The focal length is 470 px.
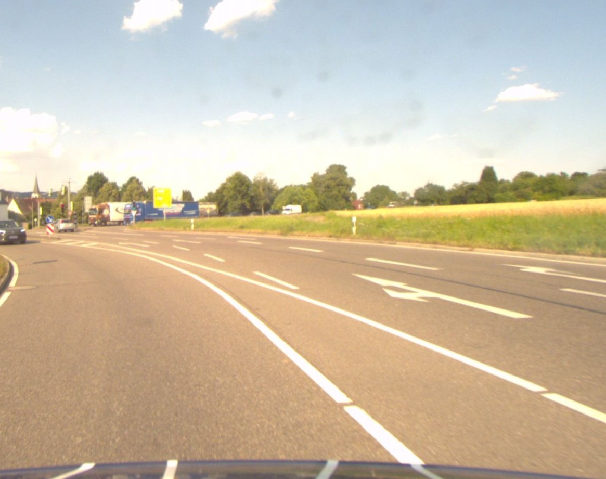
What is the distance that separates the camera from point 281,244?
912 inches

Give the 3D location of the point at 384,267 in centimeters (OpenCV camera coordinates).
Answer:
(192, 74, 1390)

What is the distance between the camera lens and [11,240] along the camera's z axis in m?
25.8

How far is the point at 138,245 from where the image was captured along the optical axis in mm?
24469

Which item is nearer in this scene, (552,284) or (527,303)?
(527,303)

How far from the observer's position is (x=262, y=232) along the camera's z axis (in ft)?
102

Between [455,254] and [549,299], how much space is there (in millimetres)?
7769

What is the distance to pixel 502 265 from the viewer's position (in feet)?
46.0

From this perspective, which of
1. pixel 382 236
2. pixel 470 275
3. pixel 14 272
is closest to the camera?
pixel 470 275

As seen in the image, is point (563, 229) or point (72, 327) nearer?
point (72, 327)

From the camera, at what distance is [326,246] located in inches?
857

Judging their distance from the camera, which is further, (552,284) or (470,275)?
(470,275)

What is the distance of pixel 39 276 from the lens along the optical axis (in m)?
12.7

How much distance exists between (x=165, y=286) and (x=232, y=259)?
5900 mm

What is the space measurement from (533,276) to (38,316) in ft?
33.4

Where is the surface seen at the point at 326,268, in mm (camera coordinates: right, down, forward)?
(441, 789, 13919)

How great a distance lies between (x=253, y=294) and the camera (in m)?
9.50

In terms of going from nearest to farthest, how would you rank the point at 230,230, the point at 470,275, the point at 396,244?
the point at 470,275 < the point at 396,244 < the point at 230,230

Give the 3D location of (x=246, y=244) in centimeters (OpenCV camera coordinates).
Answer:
(-305, 24, 2386)

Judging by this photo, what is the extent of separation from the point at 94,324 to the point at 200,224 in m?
38.1

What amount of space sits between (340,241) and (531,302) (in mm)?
14858

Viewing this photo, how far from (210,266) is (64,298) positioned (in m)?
5.91

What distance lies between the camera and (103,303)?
8.65m
